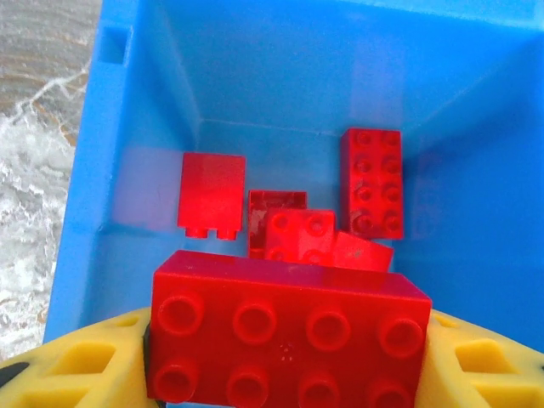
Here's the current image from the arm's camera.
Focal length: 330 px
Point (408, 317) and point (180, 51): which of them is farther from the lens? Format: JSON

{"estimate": "point (180, 51)"}

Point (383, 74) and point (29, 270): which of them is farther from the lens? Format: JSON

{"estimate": "point (29, 270)"}

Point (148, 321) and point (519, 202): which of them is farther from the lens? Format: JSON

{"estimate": "point (519, 202)"}

